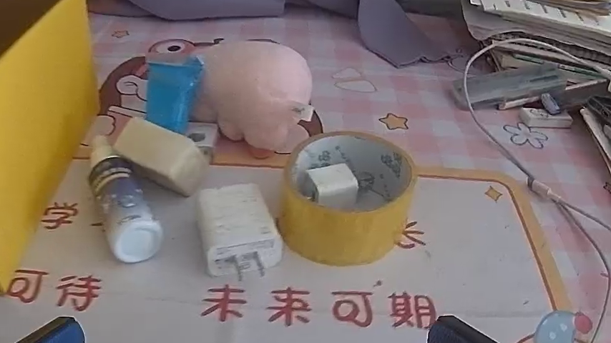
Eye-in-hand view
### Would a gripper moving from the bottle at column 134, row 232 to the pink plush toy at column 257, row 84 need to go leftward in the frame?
no

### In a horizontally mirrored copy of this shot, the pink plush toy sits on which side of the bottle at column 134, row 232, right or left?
left

